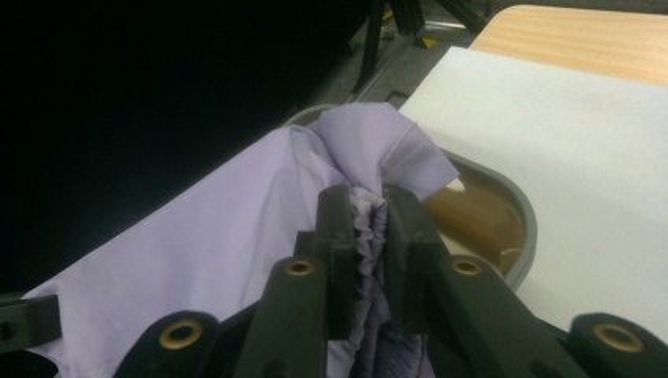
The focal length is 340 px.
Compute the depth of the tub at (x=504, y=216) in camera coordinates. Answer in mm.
About 194 mm.
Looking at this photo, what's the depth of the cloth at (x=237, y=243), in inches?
About 5.9 in.
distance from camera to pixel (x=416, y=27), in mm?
About 1410 mm.
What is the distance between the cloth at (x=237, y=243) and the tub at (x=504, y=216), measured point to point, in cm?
About 14.7 cm.
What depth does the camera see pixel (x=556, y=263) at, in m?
About 0.226 m.
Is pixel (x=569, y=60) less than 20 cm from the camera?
No.
